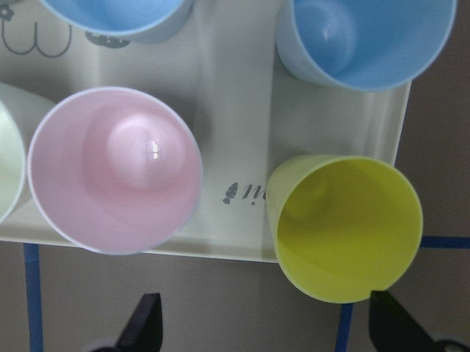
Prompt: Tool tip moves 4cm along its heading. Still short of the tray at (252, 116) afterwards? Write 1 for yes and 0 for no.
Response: 1

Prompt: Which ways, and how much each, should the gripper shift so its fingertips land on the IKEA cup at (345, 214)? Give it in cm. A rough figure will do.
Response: 6cm right, 2cm up and 7cm forward in the gripper frame.

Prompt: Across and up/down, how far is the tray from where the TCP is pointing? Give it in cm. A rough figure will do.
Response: 0cm left and 9cm up.

